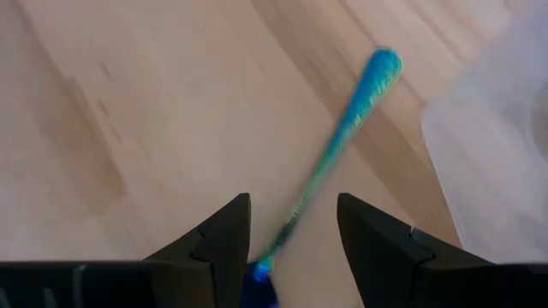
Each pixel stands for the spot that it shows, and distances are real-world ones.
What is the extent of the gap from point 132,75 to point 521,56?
23.7 cm

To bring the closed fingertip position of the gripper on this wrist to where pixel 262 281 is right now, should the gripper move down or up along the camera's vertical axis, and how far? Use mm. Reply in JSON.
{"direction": "down", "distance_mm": 41}

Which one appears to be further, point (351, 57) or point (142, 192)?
point (351, 57)

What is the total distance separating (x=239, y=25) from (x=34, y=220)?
14.9cm

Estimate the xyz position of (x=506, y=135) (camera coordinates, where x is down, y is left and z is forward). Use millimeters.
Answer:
(-12, -136, 159)

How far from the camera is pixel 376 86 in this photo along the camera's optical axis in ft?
0.527

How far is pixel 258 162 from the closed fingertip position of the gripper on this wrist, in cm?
4.4

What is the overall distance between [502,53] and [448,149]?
79mm

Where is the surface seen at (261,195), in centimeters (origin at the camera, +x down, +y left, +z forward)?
(2.0, 0.6, 14.2)

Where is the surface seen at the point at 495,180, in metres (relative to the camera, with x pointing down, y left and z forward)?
(0.014, -0.124, 0.152)

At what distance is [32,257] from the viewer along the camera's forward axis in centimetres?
12.8

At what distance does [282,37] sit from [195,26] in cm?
5.2

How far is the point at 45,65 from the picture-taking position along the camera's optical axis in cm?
15.1

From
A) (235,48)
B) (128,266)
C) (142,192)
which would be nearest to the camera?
(128,266)

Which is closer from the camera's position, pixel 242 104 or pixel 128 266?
pixel 128 266

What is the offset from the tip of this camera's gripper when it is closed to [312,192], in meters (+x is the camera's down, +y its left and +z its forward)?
(0.000, -0.011, 0.035)

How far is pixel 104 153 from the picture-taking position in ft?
0.466

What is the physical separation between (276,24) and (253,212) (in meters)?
0.112

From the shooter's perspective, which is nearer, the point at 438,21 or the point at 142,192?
the point at 142,192

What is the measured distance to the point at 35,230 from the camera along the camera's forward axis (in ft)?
0.431

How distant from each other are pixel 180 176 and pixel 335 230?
8.4cm

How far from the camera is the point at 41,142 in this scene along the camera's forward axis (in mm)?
141

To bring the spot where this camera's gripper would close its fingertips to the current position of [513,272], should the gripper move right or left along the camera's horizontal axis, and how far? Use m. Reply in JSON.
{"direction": "right", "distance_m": 0.024}

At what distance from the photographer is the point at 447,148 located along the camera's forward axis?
15.4cm

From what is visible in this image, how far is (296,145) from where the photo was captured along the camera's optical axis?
15.0 centimetres

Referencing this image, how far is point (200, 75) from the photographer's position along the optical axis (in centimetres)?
15.6

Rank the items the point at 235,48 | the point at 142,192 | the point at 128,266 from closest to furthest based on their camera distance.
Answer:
the point at 128,266
the point at 142,192
the point at 235,48
